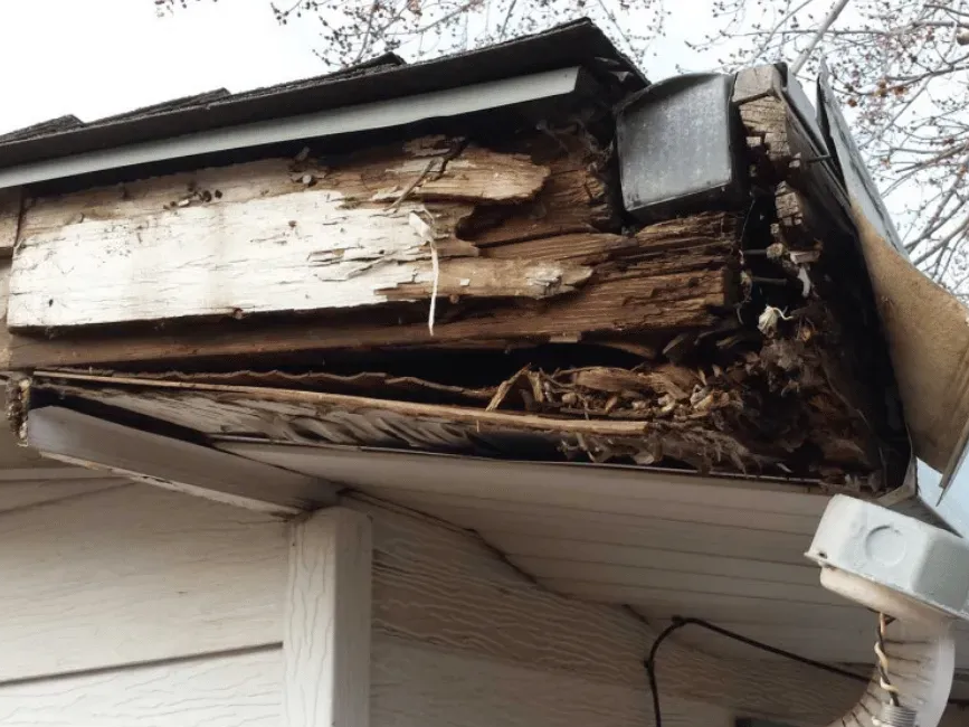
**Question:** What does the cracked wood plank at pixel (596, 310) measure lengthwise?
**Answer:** 550 mm

